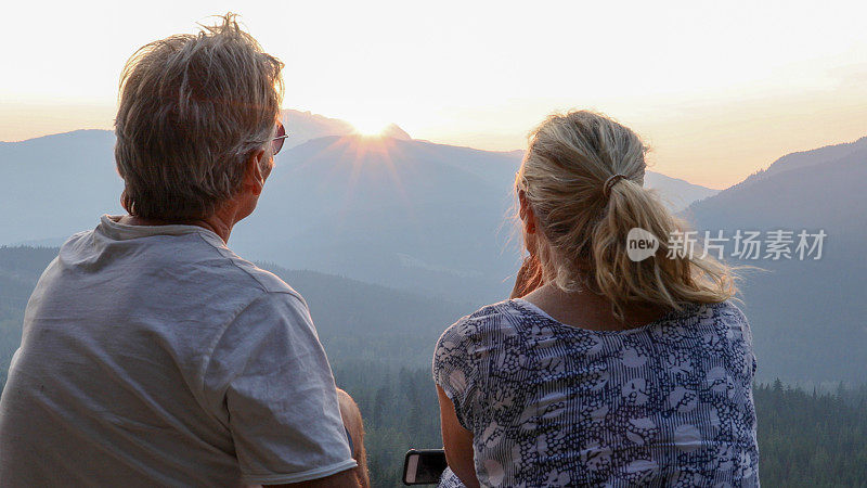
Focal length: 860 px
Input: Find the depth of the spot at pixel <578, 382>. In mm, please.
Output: about 1020 mm
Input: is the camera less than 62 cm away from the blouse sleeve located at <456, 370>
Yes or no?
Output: no
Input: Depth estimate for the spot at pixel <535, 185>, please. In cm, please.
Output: about 116 cm
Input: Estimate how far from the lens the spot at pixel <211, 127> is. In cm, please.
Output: about 88 cm
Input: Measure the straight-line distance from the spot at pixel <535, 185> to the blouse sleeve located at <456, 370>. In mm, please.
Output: about 271 mm
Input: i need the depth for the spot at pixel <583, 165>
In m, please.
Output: about 1.11 m
